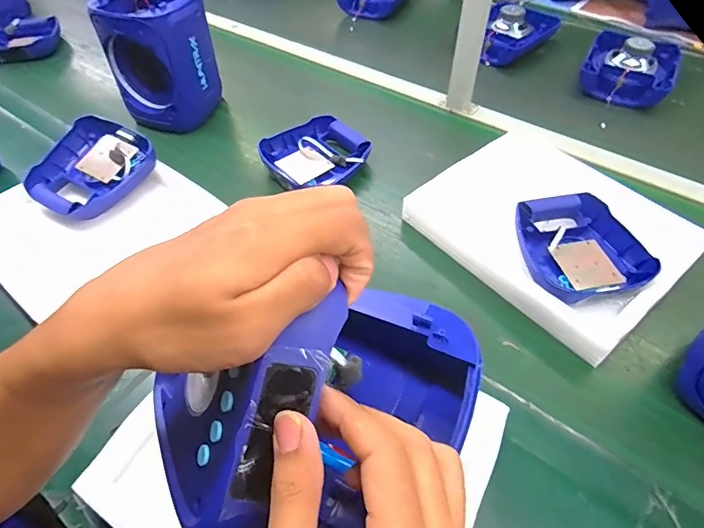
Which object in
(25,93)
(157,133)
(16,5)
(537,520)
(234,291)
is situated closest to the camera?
(234,291)

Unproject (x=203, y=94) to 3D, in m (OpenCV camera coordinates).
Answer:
(-0.294, -0.336, 0.888)

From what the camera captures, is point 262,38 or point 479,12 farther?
point 262,38

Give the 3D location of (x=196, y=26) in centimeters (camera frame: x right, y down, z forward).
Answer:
(-29.0, -44.4, 83.8)

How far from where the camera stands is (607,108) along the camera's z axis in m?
0.957

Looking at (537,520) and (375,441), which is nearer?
(375,441)

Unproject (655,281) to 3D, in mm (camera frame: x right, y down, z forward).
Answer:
(402, 23, 586)

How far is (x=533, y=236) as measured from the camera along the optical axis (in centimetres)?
66.1

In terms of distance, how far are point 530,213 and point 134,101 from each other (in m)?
0.769

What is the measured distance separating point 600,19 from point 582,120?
487 mm

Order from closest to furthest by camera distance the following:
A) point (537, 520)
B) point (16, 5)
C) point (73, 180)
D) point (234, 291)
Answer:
point (234, 291) → point (537, 520) → point (73, 180) → point (16, 5)

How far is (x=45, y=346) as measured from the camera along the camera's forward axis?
0.222 m

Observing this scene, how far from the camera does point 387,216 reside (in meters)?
0.748

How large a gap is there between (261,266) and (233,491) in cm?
11.0

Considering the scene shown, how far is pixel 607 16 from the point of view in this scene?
1.230 meters

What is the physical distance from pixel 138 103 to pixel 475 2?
659mm

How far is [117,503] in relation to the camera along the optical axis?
44.8 centimetres

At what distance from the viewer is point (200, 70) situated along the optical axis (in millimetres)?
857

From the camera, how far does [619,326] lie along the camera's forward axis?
0.565 meters

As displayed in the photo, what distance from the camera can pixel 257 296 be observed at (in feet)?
0.638

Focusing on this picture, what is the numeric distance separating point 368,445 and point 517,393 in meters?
0.402

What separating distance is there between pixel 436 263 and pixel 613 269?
24.4 cm
